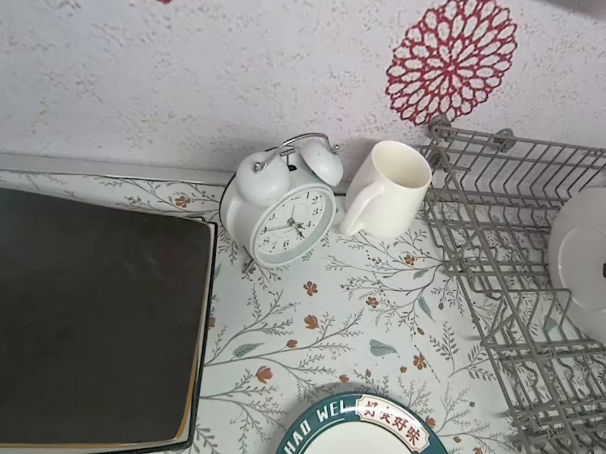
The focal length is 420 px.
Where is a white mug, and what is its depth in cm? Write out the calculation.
Pixel: (388, 190)
Opposite edges: (368, 233), (407, 144)
Span in pixels = √((407 - 368)² + (233 - 144)²) = 97 px
Physical span ≈ 11.1 cm
Depth = focal length × physical span / span in pixels = 420 × 11.1 / 97 = 48.1 cm
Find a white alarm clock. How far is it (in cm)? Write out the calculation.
Pixel: (278, 200)
Opposite edges: (238, 243), (336, 145)
Span in pixels = √((336 - 238)² + (243 - 145)²) = 139 px
Physical span ≈ 12.4 cm
Depth = focal length × physical span / span in pixels = 420 × 12.4 / 139 = 37.5 cm
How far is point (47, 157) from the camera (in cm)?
46.3
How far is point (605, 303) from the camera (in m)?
0.511
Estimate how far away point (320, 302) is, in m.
0.454
